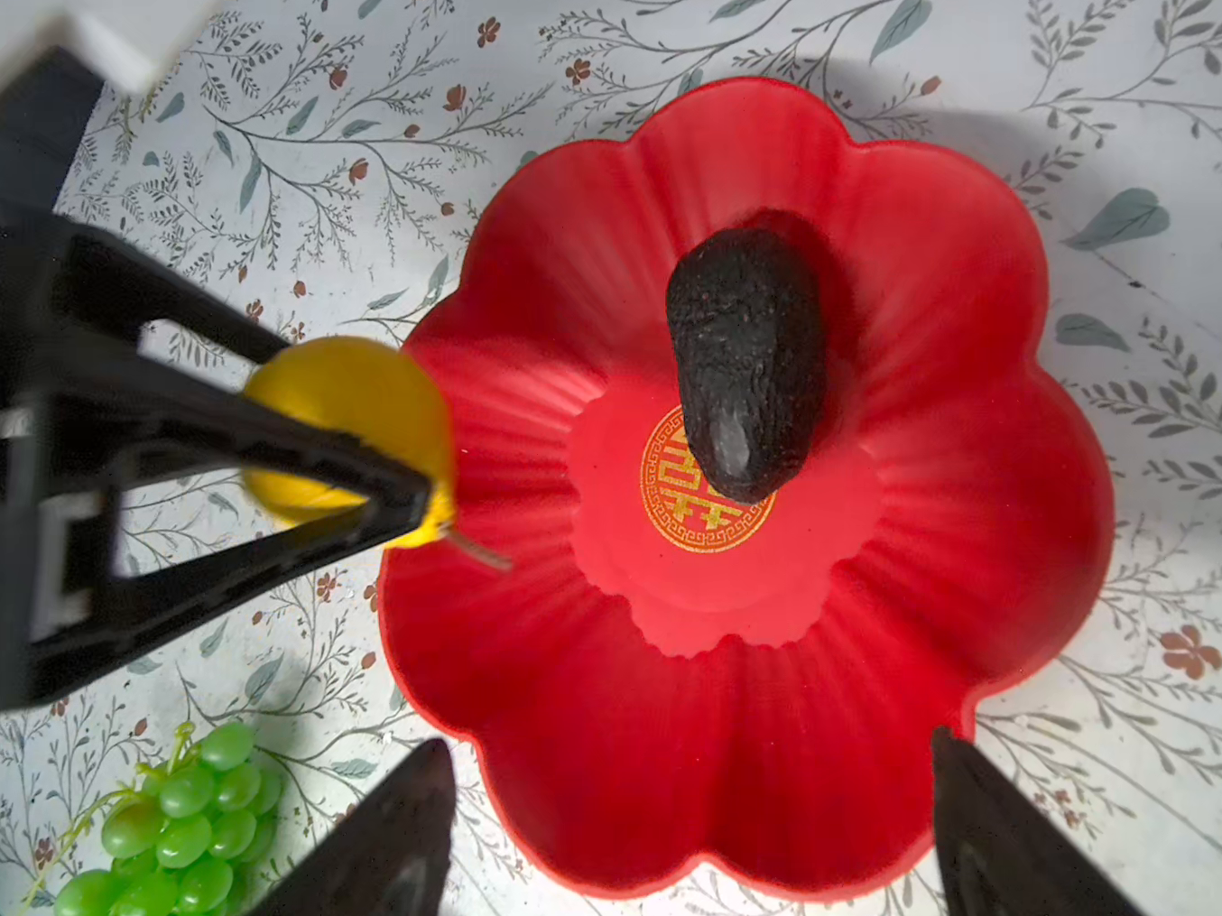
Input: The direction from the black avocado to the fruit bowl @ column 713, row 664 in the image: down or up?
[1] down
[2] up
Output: 1
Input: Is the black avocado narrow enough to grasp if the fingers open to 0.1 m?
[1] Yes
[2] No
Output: 1
